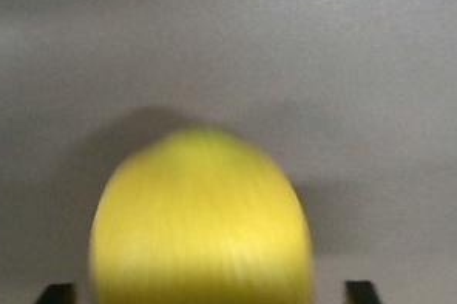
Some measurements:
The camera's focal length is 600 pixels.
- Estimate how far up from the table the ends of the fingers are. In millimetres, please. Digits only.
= 37
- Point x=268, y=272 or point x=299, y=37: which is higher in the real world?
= point x=268, y=272
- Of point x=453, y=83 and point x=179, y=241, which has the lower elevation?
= point x=453, y=83
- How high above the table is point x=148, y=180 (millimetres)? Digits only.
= 23
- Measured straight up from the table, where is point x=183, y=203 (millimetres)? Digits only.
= 32
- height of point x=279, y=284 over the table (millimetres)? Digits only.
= 39
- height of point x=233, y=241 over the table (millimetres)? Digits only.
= 38
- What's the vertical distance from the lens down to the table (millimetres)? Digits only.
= 179
